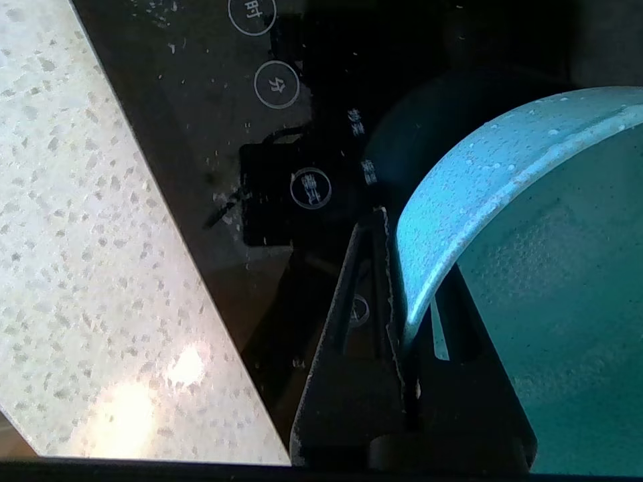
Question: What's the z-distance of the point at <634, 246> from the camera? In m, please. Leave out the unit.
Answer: 0.156

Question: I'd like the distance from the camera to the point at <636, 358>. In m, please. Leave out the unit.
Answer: 0.161

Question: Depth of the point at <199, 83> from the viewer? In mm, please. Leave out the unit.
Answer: 157

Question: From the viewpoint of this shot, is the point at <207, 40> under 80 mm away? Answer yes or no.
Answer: No.

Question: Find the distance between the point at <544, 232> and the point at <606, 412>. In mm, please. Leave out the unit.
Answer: 75

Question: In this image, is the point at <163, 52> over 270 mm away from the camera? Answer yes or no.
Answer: No.

